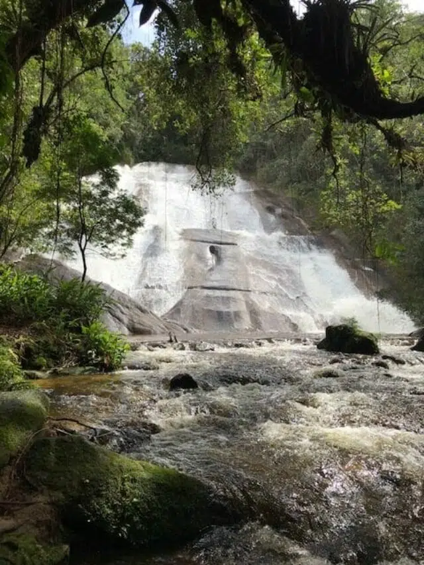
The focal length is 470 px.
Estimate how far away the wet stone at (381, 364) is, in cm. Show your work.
Edge pixels: (371, 362), (389, 366)
Physical span ≈ 36.7 cm
Span in pixels = √((389 − 371)² + (366 − 362)²) = 18 px
Depth = focal length × physical span / span in pixels = 470 × 36.7 / 18 = 958.3 cm
